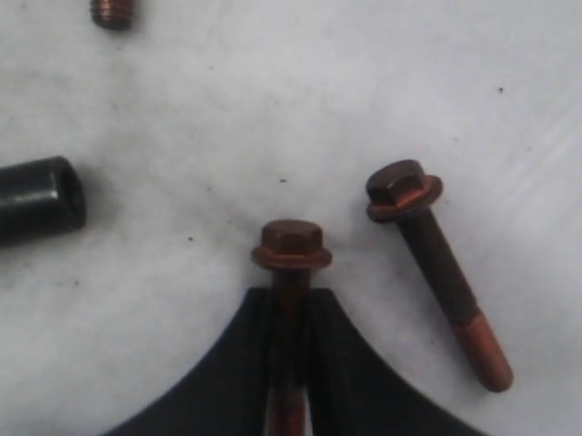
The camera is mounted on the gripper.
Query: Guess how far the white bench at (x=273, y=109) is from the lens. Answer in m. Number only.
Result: 0.116
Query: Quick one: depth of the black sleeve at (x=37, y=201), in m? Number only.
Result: 0.094
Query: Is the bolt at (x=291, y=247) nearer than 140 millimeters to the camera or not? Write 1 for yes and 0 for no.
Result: 1
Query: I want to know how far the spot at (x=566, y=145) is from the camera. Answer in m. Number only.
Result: 0.134
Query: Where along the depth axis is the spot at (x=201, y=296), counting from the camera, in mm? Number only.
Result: 117
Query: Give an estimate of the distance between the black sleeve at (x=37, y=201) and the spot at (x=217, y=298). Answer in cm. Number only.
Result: 4.9
